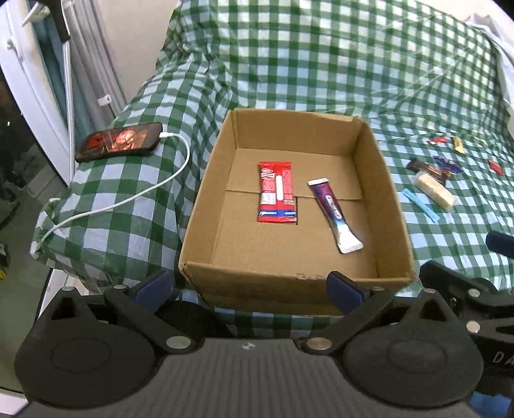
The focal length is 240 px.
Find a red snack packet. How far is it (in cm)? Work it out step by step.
Position in the image: (277, 204)
Endpoints: (261, 192), (292, 192)
Apparent size = 292 - 261 = 31 px
Physical size ~ 5.6 cm
Depth = focal length * physical size / apparent size = 240 * 5.6 / 31 = 43.4 cm
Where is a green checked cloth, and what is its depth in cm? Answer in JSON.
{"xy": [398, 64], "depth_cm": 52.5}
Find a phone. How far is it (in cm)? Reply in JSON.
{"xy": [138, 140], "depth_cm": 33.6}
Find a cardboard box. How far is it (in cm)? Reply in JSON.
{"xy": [217, 258], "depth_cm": 36.2}
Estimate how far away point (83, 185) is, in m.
0.29
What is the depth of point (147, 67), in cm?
78.7
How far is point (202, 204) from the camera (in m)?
0.32
